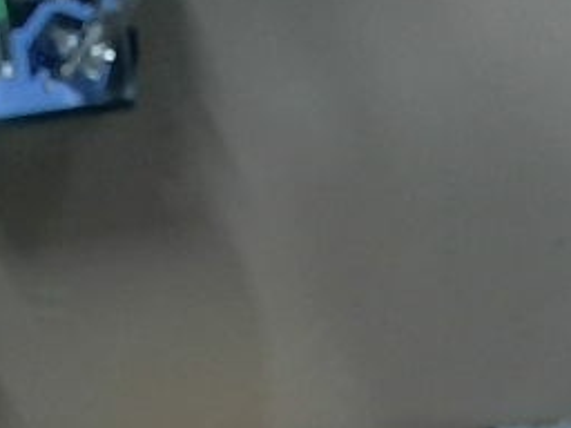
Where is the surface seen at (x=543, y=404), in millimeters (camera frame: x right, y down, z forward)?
(42, 32, 176)

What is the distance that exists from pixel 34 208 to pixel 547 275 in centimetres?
8.3

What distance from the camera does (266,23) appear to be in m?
0.156

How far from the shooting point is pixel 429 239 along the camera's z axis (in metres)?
0.167

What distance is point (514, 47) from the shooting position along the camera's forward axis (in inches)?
6.53

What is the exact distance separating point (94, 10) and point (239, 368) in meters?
0.065

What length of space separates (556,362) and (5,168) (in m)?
0.094

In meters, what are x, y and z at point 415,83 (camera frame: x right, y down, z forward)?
(0.020, -0.020, 0.163)

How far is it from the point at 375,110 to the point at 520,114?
23 millimetres

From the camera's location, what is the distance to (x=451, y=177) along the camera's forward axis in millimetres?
166

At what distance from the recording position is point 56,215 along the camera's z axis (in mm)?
151

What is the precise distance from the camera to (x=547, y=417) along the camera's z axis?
177 mm

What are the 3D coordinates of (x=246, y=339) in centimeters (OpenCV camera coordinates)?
(-0.6, 2.0, 16.1)

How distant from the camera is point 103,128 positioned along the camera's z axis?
0.497ft

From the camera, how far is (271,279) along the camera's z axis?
0.161m

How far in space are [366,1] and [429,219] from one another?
0.115 ft

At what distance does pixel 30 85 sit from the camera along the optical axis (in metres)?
0.121

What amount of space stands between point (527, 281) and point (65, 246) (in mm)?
74
